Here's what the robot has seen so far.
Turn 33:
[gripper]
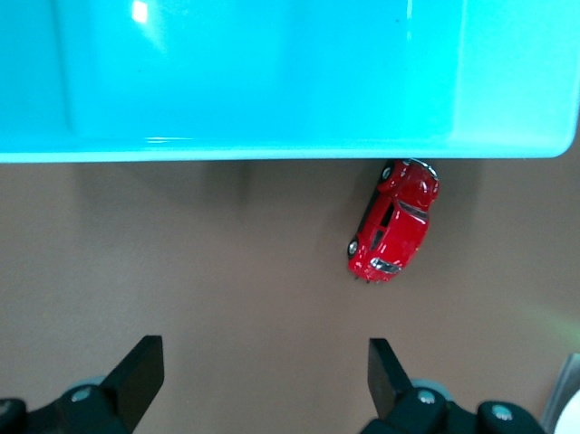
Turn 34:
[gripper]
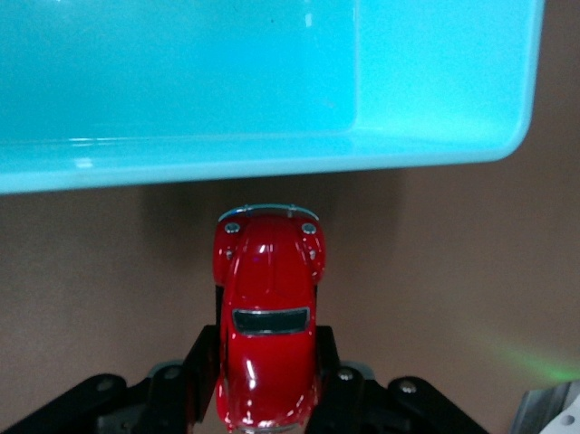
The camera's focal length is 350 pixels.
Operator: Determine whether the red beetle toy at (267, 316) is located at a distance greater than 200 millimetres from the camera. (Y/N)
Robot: N
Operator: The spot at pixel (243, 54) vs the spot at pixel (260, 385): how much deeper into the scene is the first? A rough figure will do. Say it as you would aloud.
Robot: forty-two millimetres
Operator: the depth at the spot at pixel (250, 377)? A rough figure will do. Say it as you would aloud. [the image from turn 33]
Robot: two hundred seventy-three millimetres
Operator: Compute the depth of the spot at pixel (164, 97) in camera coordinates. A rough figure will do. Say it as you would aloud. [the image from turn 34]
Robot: one hundred sixty millimetres
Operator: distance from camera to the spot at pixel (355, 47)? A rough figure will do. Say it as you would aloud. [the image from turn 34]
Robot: one hundred eighty-six millimetres
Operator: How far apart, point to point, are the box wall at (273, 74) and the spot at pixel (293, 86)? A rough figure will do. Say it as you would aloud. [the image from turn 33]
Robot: sixteen millimetres
